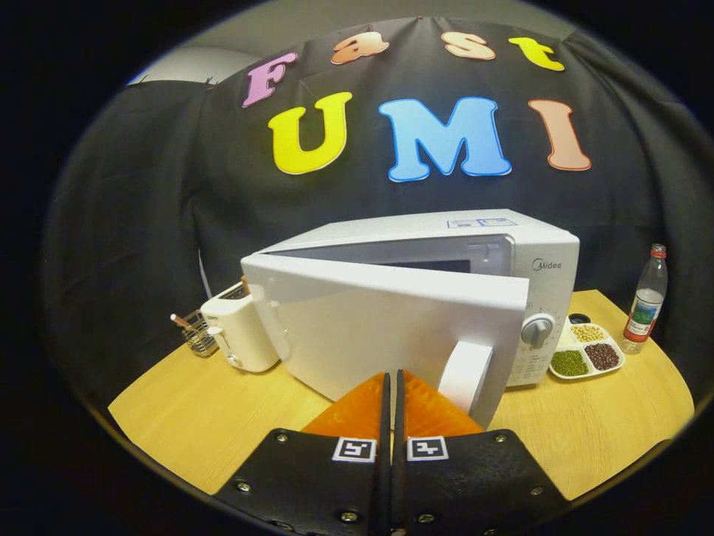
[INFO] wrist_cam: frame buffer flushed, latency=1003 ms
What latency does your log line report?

The log line reports a latency of 1003 ms.

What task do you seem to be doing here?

I seem to be opening or closing the door of a microwave.

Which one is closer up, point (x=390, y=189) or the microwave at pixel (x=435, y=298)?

the microwave at pixel (x=435, y=298)

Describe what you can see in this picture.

A white microwave with its door partly open stands on a wooden table with a toaster, a divided tray of beans and a bottle, in front of a black curtain with colourful letters, and my gripper is in the foreground.

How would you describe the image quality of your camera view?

Fairly clear and well lit, with strong fisheye distortion and dark corners.

